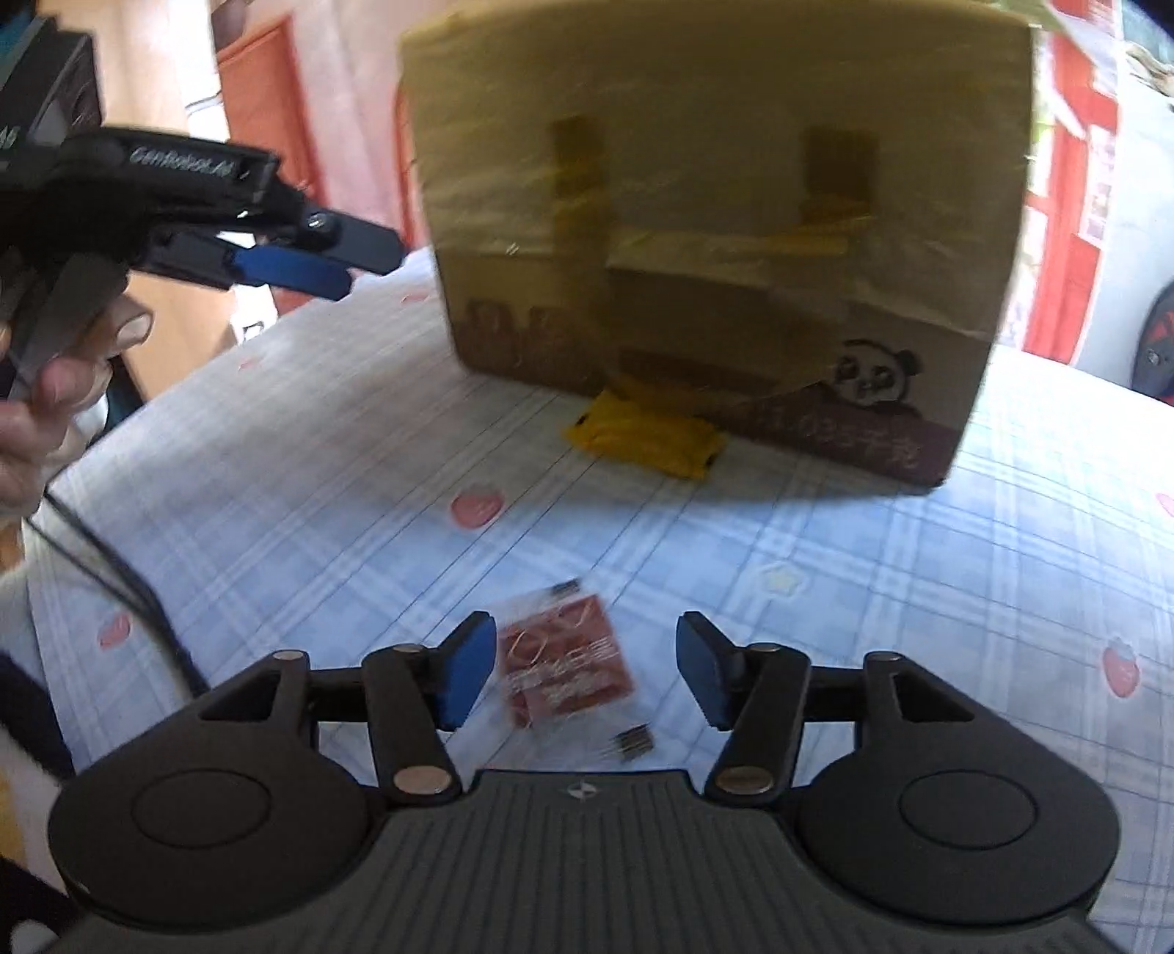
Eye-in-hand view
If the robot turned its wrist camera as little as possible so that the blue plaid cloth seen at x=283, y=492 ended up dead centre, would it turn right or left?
left
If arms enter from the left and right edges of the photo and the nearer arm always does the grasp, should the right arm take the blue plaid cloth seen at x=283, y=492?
no
